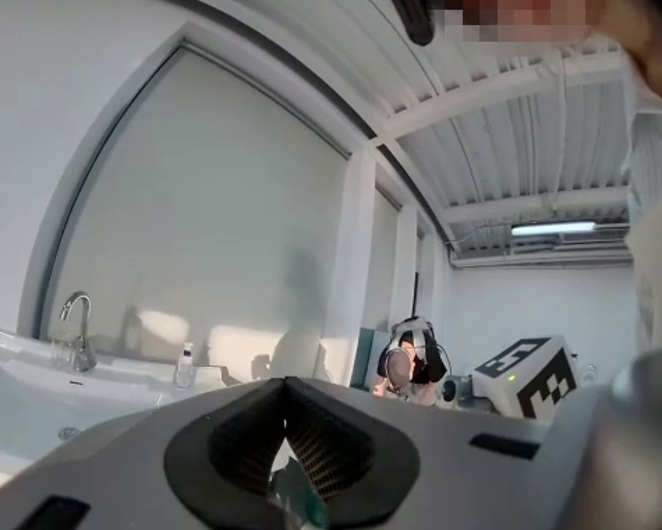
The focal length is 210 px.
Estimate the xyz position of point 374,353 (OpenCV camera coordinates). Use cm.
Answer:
(45.4, 87.2, 201.8)

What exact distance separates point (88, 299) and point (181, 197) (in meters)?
0.584

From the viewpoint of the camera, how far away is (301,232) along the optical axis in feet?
4.272

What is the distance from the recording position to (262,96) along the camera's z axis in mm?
1159

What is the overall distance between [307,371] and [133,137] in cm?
158.5

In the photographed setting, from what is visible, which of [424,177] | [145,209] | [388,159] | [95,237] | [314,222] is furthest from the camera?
[424,177]

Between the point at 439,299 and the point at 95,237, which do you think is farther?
the point at 439,299

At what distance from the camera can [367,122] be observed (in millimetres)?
1549

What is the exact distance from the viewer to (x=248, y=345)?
3.113 ft

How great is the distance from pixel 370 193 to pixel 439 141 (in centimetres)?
96.6

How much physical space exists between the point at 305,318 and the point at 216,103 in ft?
4.515

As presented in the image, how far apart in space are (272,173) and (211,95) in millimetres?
584

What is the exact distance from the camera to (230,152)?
3.153 ft

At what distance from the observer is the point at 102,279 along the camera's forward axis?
19.18 inches

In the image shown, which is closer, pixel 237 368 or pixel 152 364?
pixel 152 364

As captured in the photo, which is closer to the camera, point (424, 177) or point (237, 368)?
point (237, 368)

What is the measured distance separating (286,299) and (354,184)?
1.081 meters

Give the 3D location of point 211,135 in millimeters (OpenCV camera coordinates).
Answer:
(-578, -684, 879)

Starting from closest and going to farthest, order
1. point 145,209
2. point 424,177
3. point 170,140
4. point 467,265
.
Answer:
point 145,209 → point 170,140 → point 424,177 → point 467,265

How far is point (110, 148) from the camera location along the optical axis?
512 mm

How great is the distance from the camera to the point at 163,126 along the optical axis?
690 mm

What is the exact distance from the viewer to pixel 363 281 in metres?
1.515

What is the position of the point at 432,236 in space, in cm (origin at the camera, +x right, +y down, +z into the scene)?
(145.2, -41.2, 296.8)
